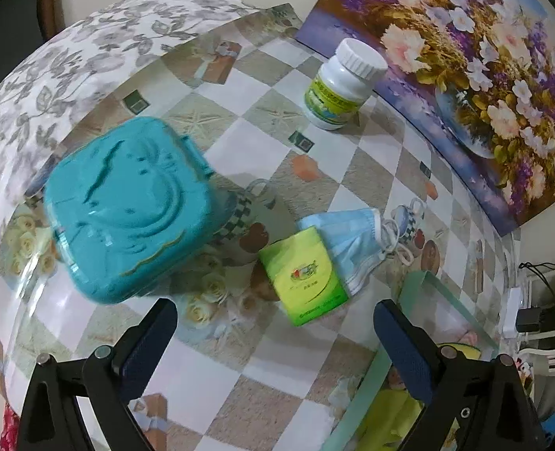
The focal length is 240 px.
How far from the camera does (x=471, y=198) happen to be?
0.345 m

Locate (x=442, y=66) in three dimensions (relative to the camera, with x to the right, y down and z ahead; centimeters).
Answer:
(24.9, -24.2, 24.0)

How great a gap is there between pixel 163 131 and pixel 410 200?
0.915 feet

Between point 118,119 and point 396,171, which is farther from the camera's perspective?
point 396,171

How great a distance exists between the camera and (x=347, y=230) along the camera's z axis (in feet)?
0.667

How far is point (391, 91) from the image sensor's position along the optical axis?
31.2 cm

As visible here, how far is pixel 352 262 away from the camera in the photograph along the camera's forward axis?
197 mm

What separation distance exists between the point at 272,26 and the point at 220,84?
0.192 m

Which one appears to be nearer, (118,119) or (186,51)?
(118,119)

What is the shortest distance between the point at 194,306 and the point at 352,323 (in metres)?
0.138

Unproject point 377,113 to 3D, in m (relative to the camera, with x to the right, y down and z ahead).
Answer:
(0.147, -0.166, 0.305)

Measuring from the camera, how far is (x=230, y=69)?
0.791ft

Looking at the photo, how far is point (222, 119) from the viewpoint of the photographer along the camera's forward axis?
0.714ft

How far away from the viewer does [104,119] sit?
163mm

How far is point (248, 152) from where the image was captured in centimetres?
21.6

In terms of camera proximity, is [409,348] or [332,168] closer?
[409,348]

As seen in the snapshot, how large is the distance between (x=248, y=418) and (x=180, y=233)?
161mm

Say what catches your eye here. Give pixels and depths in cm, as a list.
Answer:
- table (275,360): 17.0 cm
